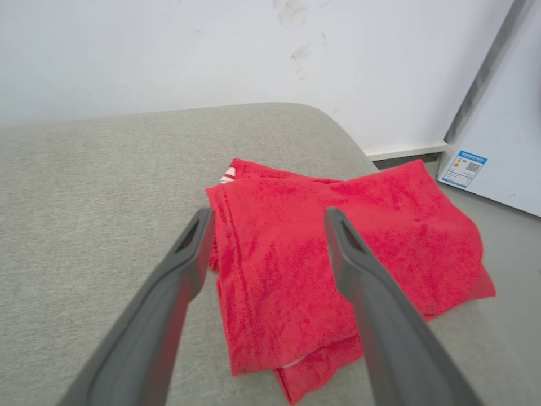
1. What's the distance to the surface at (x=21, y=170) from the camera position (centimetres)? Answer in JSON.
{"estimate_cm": 29.3}
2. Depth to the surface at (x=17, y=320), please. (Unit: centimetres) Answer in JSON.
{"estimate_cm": 18.3}
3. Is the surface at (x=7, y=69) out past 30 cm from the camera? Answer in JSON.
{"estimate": true}
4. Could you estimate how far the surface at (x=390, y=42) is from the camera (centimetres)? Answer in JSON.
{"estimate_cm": 61.9}
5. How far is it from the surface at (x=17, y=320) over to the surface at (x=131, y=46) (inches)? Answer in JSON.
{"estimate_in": 19.5}
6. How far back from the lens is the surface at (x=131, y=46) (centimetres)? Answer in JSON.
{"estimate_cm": 49.8}
